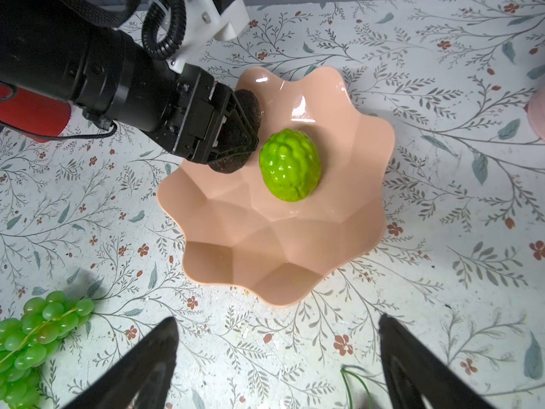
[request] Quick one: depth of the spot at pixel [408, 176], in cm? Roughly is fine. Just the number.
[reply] 26
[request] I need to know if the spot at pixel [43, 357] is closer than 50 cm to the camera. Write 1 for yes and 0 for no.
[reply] 1
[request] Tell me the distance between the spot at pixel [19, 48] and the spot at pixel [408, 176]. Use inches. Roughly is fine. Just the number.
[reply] 13
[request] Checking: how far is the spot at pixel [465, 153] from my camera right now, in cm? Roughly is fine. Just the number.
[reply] 25
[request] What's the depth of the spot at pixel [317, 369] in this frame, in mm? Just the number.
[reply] 234
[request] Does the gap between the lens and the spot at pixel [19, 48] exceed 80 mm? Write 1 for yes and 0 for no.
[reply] 1
